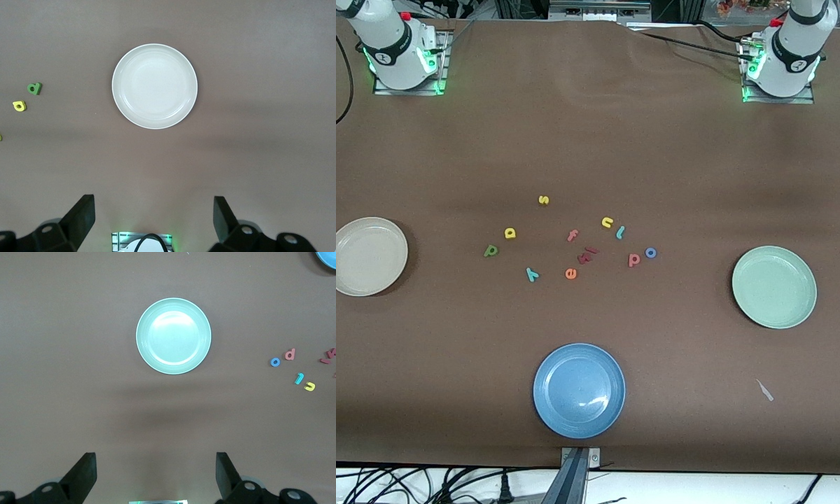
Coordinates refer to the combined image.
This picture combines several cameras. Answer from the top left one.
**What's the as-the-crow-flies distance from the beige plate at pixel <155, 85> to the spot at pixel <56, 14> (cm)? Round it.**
About 26 cm, straight-line.

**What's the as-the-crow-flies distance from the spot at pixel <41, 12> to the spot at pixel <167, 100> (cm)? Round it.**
About 33 cm, straight-line.

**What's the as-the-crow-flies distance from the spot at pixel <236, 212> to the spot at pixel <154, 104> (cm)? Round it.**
About 42 cm, straight-line.

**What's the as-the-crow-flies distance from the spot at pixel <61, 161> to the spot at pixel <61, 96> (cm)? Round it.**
About 18 cm, straight-line.

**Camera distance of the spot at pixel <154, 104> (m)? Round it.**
Approximately 0.50 m.

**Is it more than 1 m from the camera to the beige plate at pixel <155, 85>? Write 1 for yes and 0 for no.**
0

